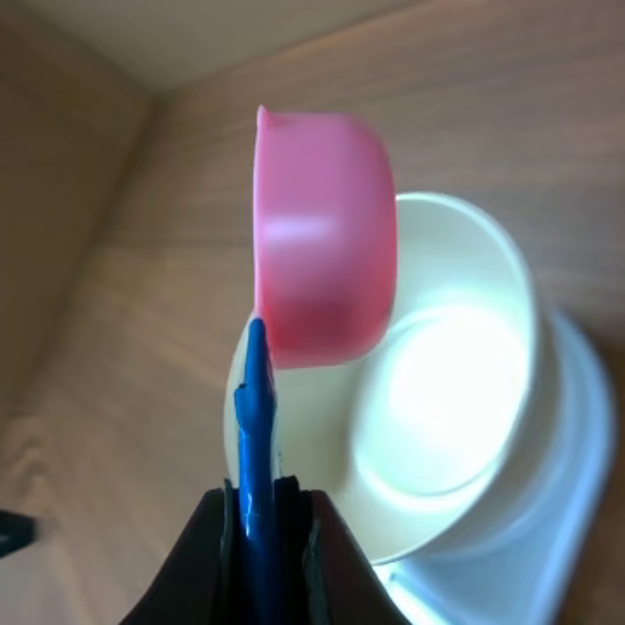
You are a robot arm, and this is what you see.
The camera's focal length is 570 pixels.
(1) How long is the pink scoop in actual size? I need it in centimetres. Number only.
Solution: 6.1
(2) Hey, how wide's the pink scoop? I need it in centimetres. Number only.
Solution: 3.3
